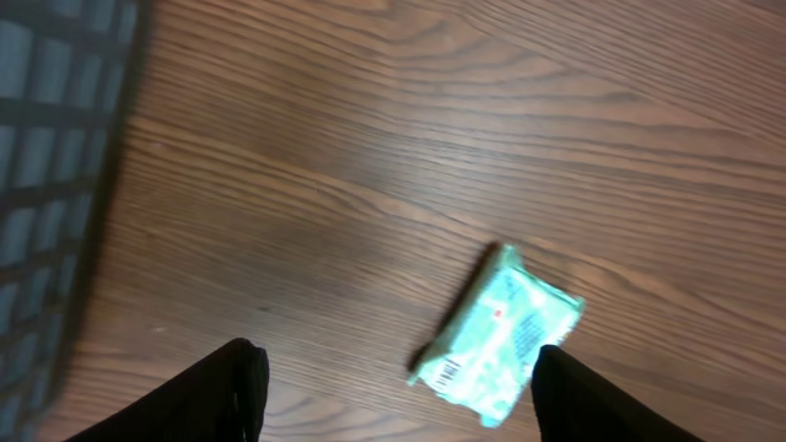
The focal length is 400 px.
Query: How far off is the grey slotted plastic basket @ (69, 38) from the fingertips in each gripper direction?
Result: left by 13.6 cm, up by 6.8 cm, forward by 11.2 cm
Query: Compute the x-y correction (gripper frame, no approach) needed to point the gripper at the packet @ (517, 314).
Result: right by 8.4 cm, down by 10.3 cm
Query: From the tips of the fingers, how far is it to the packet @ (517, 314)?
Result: about 19.6 cm
